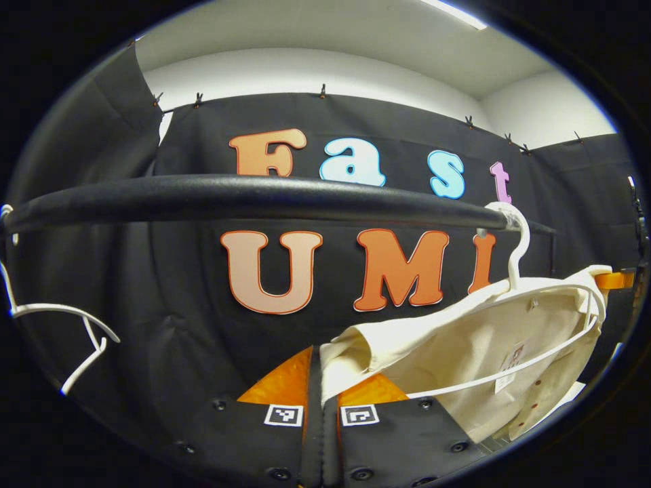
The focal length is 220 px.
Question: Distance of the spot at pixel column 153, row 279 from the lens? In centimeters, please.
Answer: It's about 60.3 centimeters away.

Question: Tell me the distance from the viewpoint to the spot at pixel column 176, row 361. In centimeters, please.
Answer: Estimated at 55.4 centimeters.

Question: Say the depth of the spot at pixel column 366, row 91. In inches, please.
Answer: Somewhere near 34.3 inches.

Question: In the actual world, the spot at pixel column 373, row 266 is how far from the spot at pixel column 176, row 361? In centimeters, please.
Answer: Roughly 85.5 centimeters in a straight line.

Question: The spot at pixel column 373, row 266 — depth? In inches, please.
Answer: 28.7 inches or so.

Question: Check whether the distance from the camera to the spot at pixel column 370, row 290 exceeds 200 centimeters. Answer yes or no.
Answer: no

